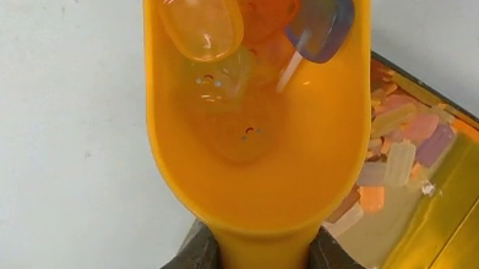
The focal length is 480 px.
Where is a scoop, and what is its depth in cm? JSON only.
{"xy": [265, 207], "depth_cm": 11.8}
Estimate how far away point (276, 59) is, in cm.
12.6
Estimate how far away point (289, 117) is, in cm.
12.6
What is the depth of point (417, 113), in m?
0.263
